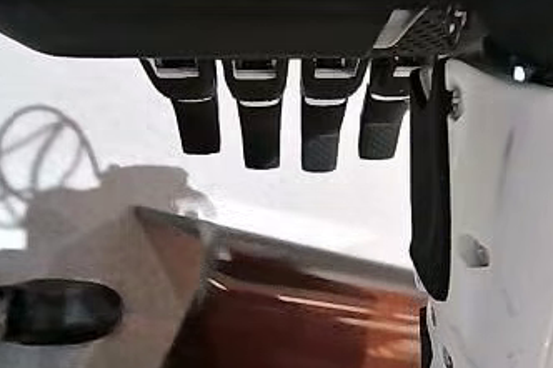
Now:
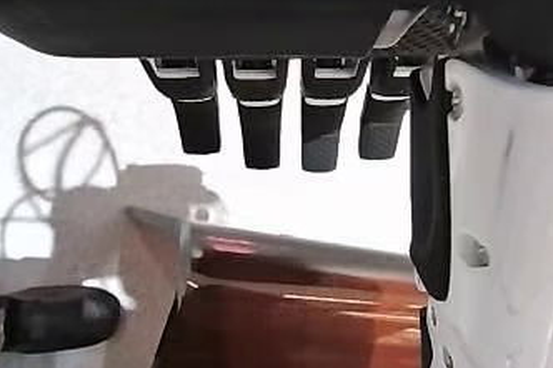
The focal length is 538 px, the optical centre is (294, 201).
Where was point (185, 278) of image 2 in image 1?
[208, 277]
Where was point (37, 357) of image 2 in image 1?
[34, 349]
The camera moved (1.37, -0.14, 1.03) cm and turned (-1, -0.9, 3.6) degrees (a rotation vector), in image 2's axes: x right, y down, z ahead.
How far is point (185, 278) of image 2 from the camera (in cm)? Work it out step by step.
Same point in image 1: (208, 277)
Lens distortion: small
With the camera's turn undone = (208, 277) rotated by (1, 0.9, -3.6) degrees = (221, 272)
Parallax in x = 221 − 185 = 36 px
Pixels from centre = 221 − 294 = -73 px
Depth = (focal length × move right − pixels from centre × move ahead) ÷ parallax = (538 × 1.37 − (-73) × 1.03) ÷ 36 = (737.06 − (-75.19)) ÷ 36 = 812.25 ÷ 36 = 22.6 cm
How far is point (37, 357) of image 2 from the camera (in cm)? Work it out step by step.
Same point in image 1: (34, 349)
Lens distortion: small
With the camera's turn undone = (34, 349) rotated by (1, 0.9, -3.6) degrees = (55, 353)
Parallax in x = 55 − 37 = 18 px
Pixels from centre = 55 − 294 = -239 px
Depth = (focal length × move right − pixels from centre × move ahead) ÷ parallax = (538 × 1.37 − (-239) × 1.03) ÷ 18 = (737.06 − (-246.17)) ÷ 18 = 983.23 ÷ 18 = 54.6 cm
